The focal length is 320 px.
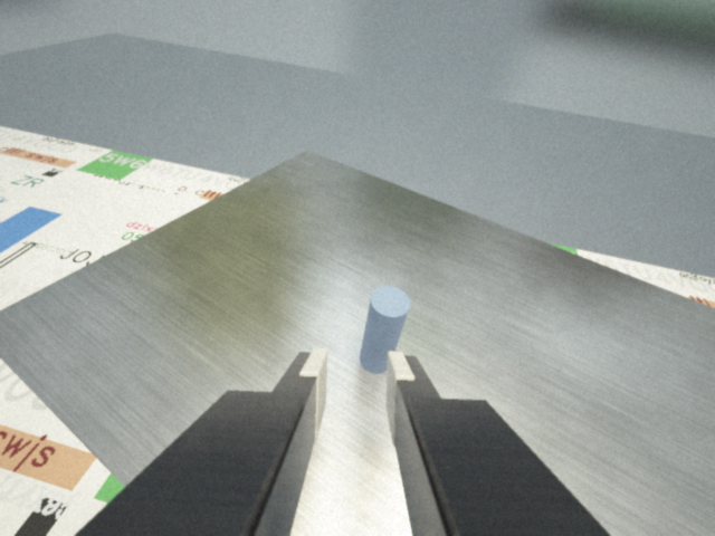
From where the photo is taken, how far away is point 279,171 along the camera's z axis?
0.380 metres

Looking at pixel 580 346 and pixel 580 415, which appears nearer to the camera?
pixel 580 415

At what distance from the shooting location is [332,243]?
0.971 ft

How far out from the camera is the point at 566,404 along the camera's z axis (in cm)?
20.6

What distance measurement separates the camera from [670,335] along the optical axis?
25.6 centimetres

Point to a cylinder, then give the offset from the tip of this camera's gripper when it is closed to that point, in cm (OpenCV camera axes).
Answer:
[383, 327], offset (1.4, -2.0, 2.2)

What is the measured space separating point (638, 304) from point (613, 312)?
0.031 meters

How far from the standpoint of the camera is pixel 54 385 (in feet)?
0.604

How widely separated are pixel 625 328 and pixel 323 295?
24.1cm

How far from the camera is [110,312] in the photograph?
0.222 m

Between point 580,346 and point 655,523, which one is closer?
point 655,523

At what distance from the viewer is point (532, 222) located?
2086 mm

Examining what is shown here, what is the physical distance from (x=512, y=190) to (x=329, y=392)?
8.348ft

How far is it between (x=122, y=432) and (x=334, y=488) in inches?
4.56

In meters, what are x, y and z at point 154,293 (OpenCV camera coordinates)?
(-0.149, 0.019, 0.237)

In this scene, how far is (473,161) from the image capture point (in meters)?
2.659

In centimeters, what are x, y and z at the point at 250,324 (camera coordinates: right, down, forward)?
(-7.5, 4.0, 22.6)

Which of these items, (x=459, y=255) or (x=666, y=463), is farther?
(x=459, y=255)
